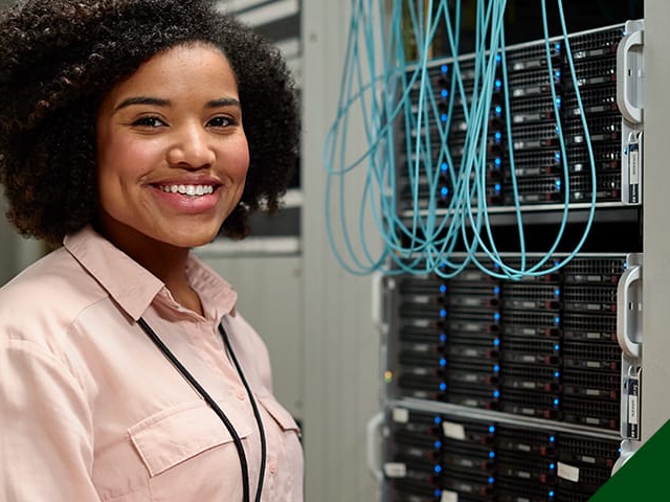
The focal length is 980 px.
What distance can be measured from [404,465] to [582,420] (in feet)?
1.63

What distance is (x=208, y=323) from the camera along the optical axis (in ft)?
4.79

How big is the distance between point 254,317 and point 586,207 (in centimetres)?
111

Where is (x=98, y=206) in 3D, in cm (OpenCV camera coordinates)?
(-34, -6, 144)

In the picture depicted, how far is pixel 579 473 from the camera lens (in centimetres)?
169

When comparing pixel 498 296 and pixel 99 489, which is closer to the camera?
pixel 99 489

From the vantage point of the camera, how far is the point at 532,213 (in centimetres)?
182

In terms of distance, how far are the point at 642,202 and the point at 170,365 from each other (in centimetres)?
79

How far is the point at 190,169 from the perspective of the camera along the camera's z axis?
136cm

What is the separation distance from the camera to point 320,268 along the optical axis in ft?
7.54

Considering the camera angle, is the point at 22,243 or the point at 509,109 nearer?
the point at 509,109

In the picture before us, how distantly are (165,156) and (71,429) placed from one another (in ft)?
1.27

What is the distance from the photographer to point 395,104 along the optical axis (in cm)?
209

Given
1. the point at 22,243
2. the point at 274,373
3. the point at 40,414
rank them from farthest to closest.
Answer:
the point at 22,243
the point at 274,373
the point at 40,414

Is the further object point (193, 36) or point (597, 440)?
point (597, 440)

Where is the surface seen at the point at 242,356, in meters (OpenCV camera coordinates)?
(-0.15, 0.17, 1.59)

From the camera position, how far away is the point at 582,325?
66.6 inches

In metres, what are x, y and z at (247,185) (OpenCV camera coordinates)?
(-0.15, -0.11, 1.71)

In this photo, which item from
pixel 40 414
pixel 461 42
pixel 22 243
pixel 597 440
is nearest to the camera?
pixel 40 414

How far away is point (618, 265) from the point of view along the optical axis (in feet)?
5.33

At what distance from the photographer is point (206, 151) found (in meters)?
1.36

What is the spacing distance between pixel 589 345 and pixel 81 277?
862mm

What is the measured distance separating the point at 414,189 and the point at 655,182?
0.55m
